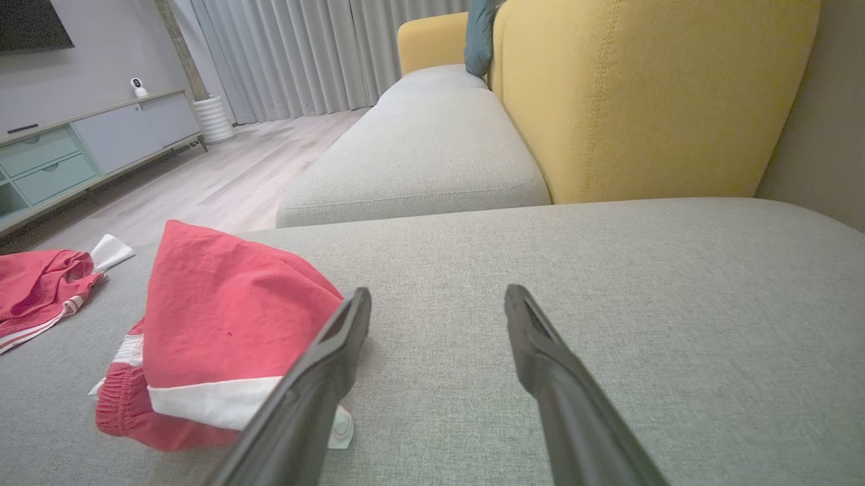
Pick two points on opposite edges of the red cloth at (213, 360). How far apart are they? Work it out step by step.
Actual span ~ 14.2 cm
Edge pixels: (178, 448), (261, 244)
Span in the image = sqrt((261 - 178)**2 + (448 - 244)**2) = 220 px
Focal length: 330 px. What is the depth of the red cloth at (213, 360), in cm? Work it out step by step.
Depth = focal length * actual span / span in the image = 330 * 14.2 / 220 = 21.3 cm
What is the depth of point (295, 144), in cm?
258.4
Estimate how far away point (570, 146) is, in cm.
55.5
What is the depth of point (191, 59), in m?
2.83
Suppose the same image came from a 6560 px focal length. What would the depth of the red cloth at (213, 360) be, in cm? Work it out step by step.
Depth = focal length * actual span / span in the image = 6560 * 14.2 / 220 = 423.4 cm
